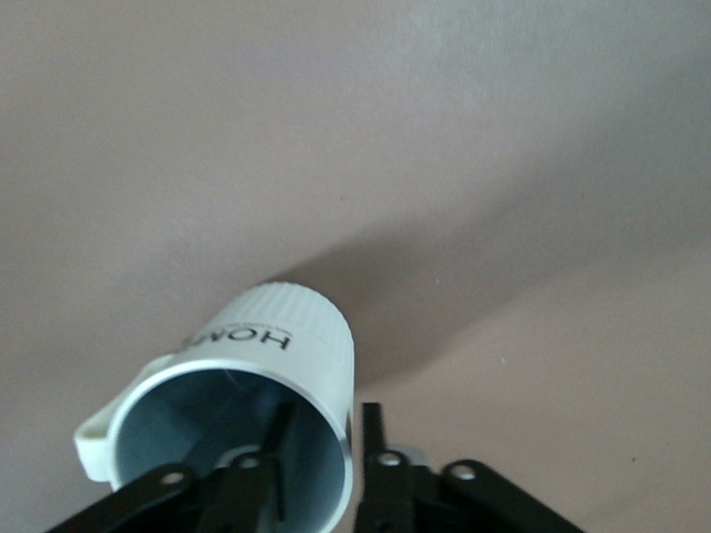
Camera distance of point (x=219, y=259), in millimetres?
That's 225 millimetres.
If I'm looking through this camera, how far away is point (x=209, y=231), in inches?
Its depth is about 8.7 inches.
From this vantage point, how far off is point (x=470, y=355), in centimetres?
About 24.0 centimetres.
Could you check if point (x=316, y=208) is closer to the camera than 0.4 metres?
yes
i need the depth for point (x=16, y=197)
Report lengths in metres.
The depth is 0.219 metres.
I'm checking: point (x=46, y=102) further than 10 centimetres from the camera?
yes
